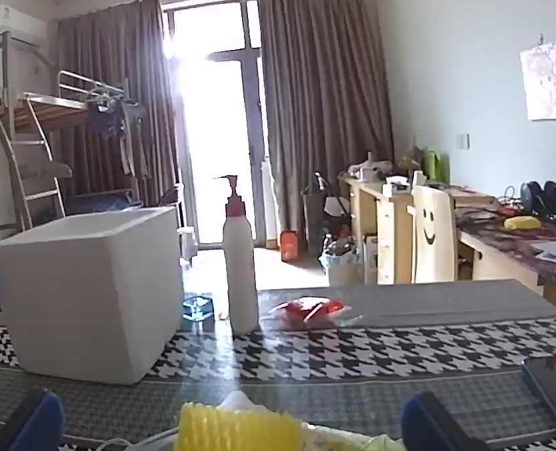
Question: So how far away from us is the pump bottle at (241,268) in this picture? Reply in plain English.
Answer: Somewhere near 49.1 centimeters.

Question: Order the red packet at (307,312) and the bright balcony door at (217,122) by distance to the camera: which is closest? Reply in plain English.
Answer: The red packet sits closer.

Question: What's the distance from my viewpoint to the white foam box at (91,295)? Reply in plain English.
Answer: The camera is 36.3 centimeters from the white foam box at (91,295).

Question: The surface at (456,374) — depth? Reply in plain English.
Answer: Close to 37.5 centimeters.

